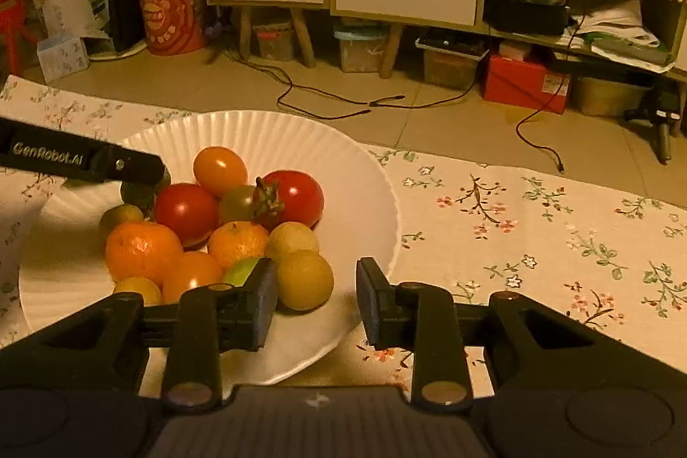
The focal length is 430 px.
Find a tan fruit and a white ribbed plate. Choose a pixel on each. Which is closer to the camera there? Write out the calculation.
Tan fruit: pixel (305, 274), depth: about 17.9 cm
White ribbed plate: pixel (63, 272), depth: about 20.8 cm
Comparison: 17.9 < 20.8
Closer: tan fruit
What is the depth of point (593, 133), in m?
0.932
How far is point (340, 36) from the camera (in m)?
1.156
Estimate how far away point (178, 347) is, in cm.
6.9
